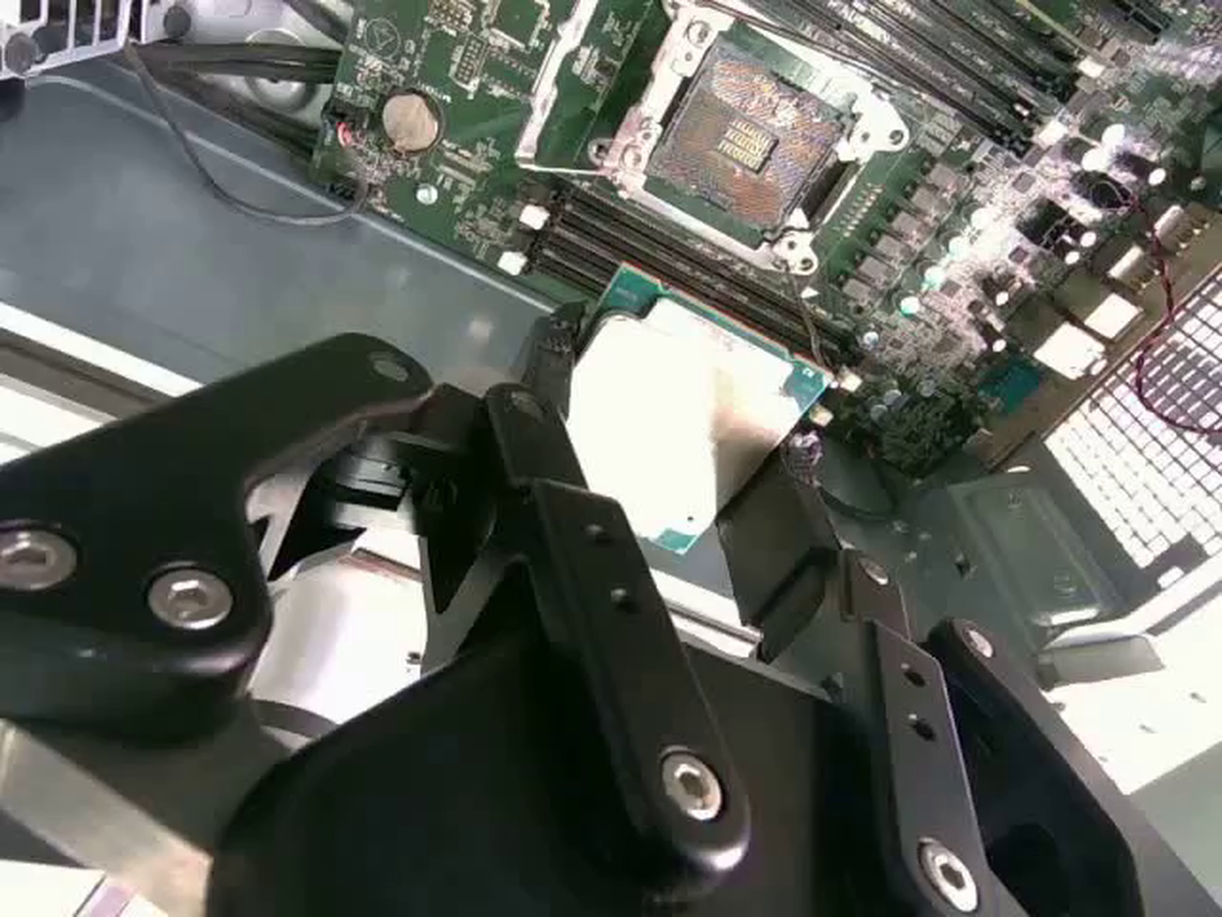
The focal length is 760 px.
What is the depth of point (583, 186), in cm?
29.1
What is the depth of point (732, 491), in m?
0.157
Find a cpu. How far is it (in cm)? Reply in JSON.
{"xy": [697, 392], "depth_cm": 14.3}
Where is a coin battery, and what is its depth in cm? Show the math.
Pixel: (405, 119)
Endpoints: (410, 92), (410, 151)
Span in pixels = 151 - 92 = 59 px
Physical span ≈ 2.0 cm
Depth = focal length · physical span / span in pixels = 760 · 2.0 / 59 = 25.8 cm
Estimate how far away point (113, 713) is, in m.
0.058
